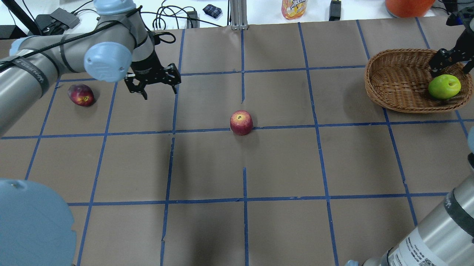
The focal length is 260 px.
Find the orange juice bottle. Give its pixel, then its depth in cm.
(290, 9), 115.5 cm
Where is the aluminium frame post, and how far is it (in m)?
(238, 7), 0.969 m
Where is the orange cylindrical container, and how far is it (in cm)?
(403, 9), 110.2 cm
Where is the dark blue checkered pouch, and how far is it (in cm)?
(213, 11), 120.9 cm
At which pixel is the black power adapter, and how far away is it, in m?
(335, 10), 1.157 m
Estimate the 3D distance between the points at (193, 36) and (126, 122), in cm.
45.3
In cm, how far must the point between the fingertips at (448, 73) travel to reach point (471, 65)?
5.5
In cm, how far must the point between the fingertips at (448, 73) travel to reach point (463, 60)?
7.0
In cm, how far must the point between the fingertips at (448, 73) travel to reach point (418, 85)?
10.8
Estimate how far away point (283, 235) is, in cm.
73.9
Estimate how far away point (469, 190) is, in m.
0.34
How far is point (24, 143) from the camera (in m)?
0.91
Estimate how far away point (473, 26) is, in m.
0.64
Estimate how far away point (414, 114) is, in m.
0.86
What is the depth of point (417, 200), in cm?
76.2
